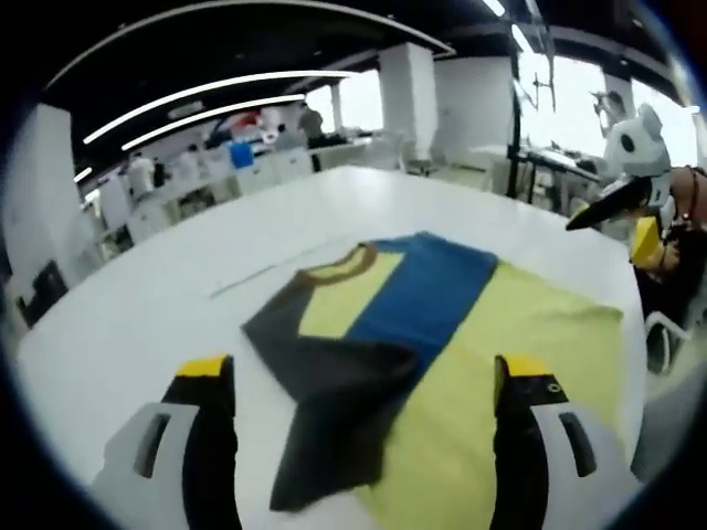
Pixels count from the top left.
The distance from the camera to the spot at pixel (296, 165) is 87.7 in.
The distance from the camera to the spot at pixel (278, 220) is 21.9 in.
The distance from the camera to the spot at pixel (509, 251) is 13.7 in.
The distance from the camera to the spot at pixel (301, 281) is 12.6 in.
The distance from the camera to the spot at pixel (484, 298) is 10.3 in.
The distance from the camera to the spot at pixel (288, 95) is 208.5 in.
